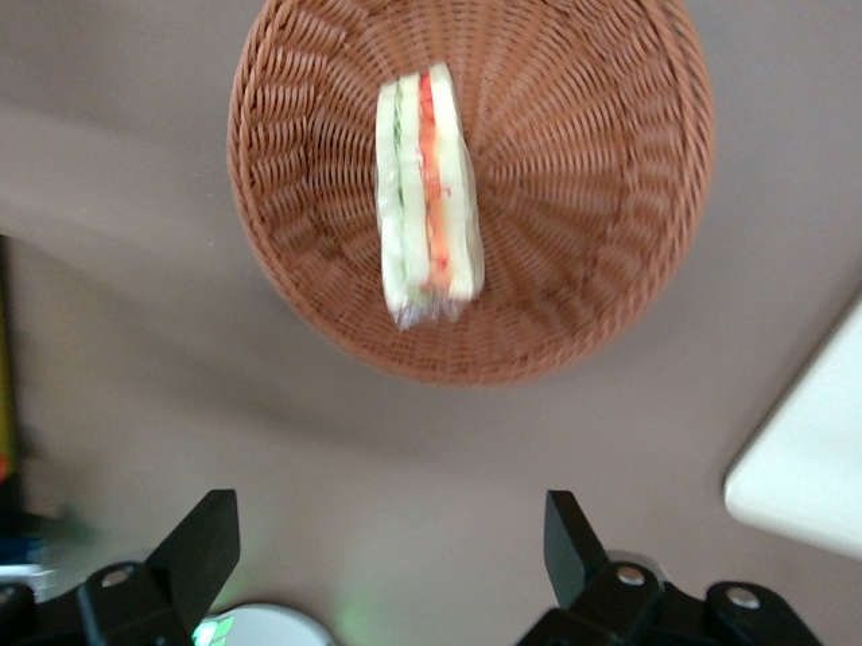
which direction should the robot hand go, and how much, to face the basket near <593, 202> straight on Answer: 12.2 cm to the right, then 10.6 cm up
How far should the end effector advance along its axis to be level with the basket near <593, 202>? Answer: about 21.3 cm
Estimate the straight-line distance from the gripper tips to the sandwich near <428, 189>. Answer: about 18.0 cm
The tray near <808, 471>, left of the hand or right of it? Answer: right
what is distance of the tray near <808, 471> to the camera Answer: about 45.0 cm
